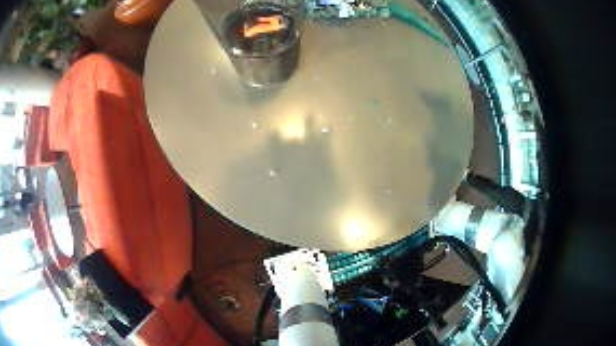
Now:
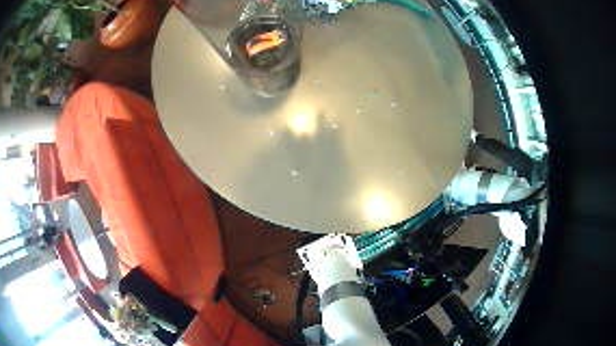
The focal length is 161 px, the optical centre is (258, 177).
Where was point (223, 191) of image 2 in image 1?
[193, 181]
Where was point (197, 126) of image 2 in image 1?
[180, 107]
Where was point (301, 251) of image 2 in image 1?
[269, 263]
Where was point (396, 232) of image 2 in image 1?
[374, 256]
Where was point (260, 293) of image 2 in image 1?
[225, 298]
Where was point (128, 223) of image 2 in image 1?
[98, 203]
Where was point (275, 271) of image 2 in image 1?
[243, 278]
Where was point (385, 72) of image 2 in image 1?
[387, 85]
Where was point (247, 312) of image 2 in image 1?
[209, 316]
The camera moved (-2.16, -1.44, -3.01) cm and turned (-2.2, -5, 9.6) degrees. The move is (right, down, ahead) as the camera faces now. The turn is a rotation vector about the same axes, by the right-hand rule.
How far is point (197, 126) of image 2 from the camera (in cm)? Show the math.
Same point in image 1: (180, 107)
Lens distortion: too large to triangulate
Depth ≈ 32.4 cm
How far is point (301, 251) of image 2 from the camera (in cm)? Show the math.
Same point in image 1: (269, 263)
Lens distortion: too large to triangulate
Depth ≈ 38.0 cm
